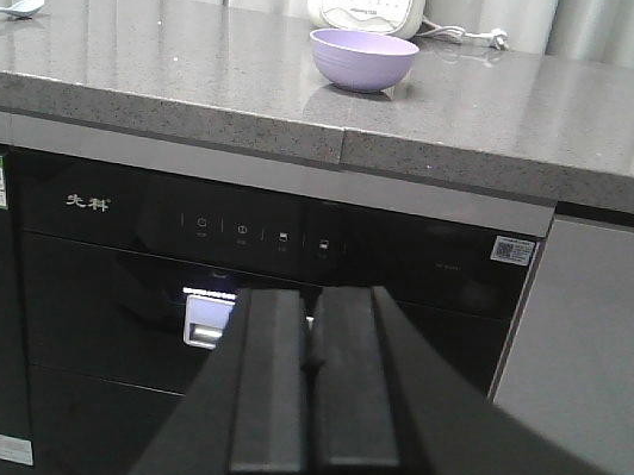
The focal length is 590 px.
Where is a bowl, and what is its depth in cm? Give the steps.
Location: (364, 62)
Opposite edges: (314, 55), (408, 68)
Apparent span = sqrt((408 - 314)^2 + (68 - 55)^2) = 95 px
Actual span: about 11.3 cm
Distance from the camera = focal length * actual span / apparent span = 590 * 11.3 / 95 = 70.2 cm
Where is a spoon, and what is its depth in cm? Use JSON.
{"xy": [25, 8], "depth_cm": 84.8}
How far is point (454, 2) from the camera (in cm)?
115.2
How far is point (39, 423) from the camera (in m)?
0.832
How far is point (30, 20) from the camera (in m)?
0.851
